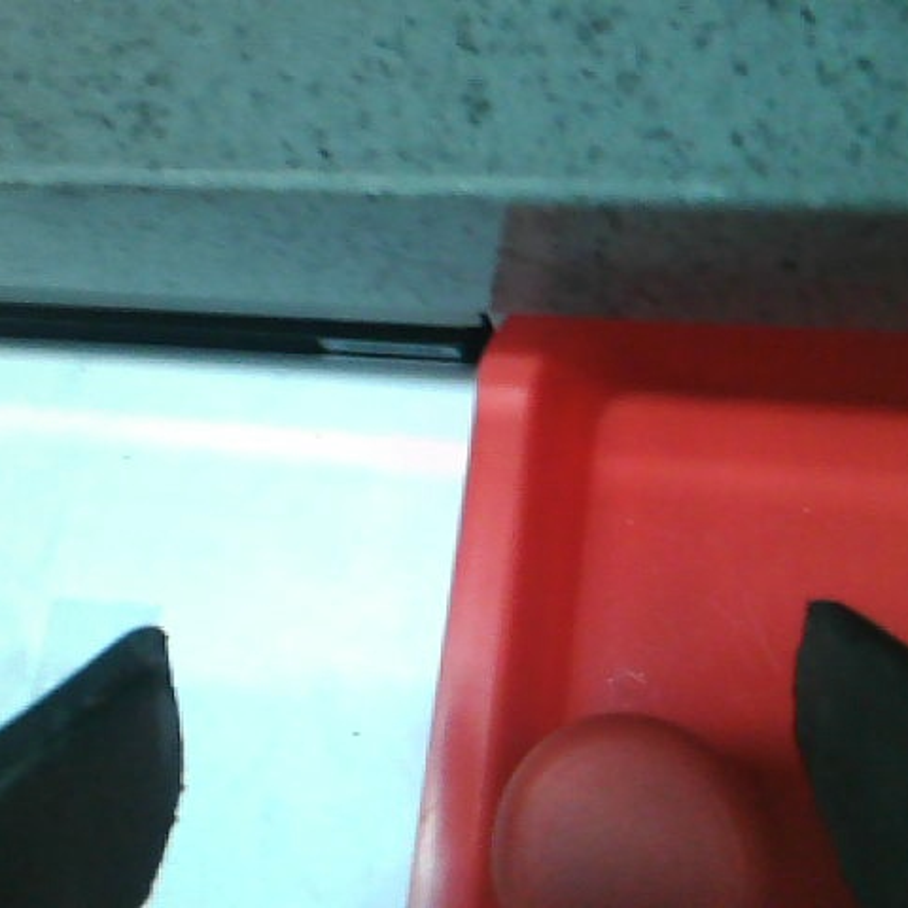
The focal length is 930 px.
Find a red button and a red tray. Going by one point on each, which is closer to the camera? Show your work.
Red button: at (634, 818), depth ~ 13.0 cm
Red tray: at (767, 473), depth ~ 21.9 cm
Depths: 13.0 < 21.9
Closer: red button
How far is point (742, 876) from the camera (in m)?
0.126
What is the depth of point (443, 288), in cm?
18.0
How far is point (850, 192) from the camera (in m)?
0.135
